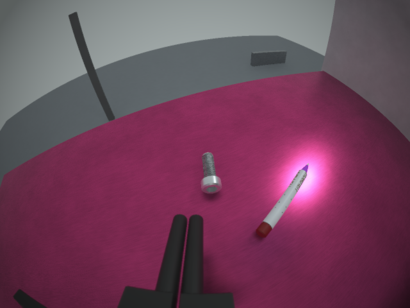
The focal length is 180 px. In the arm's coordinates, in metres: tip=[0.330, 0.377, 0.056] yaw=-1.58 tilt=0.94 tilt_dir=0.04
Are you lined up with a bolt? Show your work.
Bolt: at (209, 175)
Spot straight below the gripper: (199, 244)
Offset right in the picture ≈ 0.014 m
Offset up in the picture ≈ 0.079 m
Picture right, in the arm's axes = (cos(yaw), sin(yaw)) = (cos(-1.58), sin(-1.58)) = (-0.009, -1.000)
Picture up, in the arm's axes = (-sin(yaw), cos(yaw)) = (1.000, -0.009)
Move = offset right · picture right + offset up · picture up = 0.014 · (-0.009, -1.000) + 0.079 · (1.000, -0.009) = (0.079, -0.015) m
Goal = tip + move = (0.330, 0.377) + (0.079, -0.015) = (0.409, 0.362) m
Length of the move = √(0.079² + (-0.015)²) = 0.080 m
Lined up (within 0.02 m)? 0.080 ≥ 0.02, so no
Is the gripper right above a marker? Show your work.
Marker: at (282, 203)
Spot straight below the gripper: (199, 244)
Offset right in the picture ≈ 0.099 m
Offset up in the picture ≈ 0.037 m
Picture right, in the arm's axes = (cos(yaw), sin(yaw)) = (cos(-1.58), sin(-1.58)) = (-0.009, -1.000)
Picture up, in the arm's axes = (-sin(yaw), cos(yaw)) = (1.000, -0.009)
Move = offset right · picture right + offset up · picture up = 0.099 · (-0.009, -1.000) + 0.037 · (1.000, -0.009) = (0.036, -0.099) m
Goal = tip + move = (0.330, 0.377) + (0.036, -0.099) = (0.366, 0.278) m
Length of the move = √(0.036² + (-0.099)²) = 0.105 m
Lined up (within 0.02 m)? 0.105 ≥ 0.02, so no
